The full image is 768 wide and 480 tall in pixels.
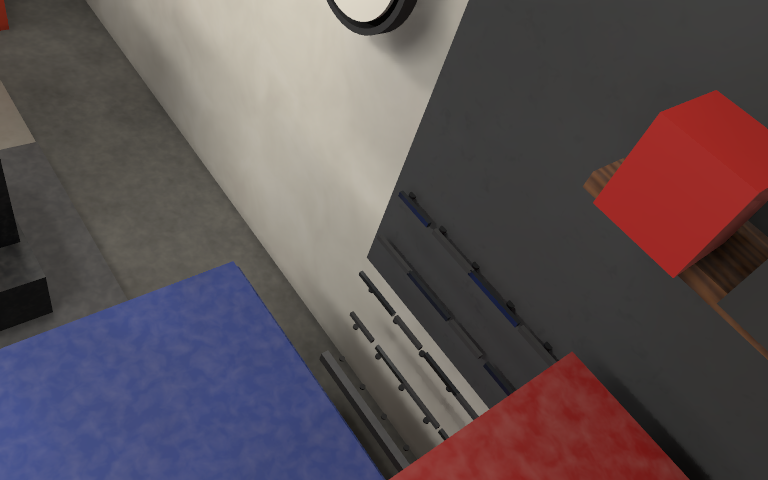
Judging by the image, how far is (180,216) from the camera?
11.032 ft

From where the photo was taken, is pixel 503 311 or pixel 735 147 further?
pixel 503 311

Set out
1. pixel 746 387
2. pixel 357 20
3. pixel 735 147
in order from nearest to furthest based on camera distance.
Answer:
pixel 735 147
pixel 746 387
pixel 357 20

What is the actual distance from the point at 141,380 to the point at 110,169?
1.943 metres

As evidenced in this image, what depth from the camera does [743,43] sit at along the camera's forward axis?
109.3cm

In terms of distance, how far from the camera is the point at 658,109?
1248 millimetres

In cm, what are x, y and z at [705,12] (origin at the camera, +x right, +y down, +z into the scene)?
(57.3, -40.6, 112.4)

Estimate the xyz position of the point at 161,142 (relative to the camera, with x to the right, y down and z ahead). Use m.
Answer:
(-1.298, -0.569, 3.675)

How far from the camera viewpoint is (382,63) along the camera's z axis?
214.3 cm

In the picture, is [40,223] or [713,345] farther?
[40,223]

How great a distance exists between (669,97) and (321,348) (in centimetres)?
219.2

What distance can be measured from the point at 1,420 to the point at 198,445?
0.516 m

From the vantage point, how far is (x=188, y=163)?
362.5cm

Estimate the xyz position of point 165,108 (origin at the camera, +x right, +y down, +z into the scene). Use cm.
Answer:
(-133.2, -80.1, 384.0)

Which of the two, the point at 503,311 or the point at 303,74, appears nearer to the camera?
the point at 503,311

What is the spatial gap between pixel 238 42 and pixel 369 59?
95.6 centimetres

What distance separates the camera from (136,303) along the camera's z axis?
79.11 inches

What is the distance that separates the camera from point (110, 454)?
169.8 cm

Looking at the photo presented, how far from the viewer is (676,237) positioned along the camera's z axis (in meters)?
0.990

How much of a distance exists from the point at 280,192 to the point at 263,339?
3.703 feet

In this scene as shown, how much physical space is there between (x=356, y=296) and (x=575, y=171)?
1.508m

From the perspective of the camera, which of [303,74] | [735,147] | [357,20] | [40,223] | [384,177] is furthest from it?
[40,223]

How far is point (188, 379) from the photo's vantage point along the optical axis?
1.893 m
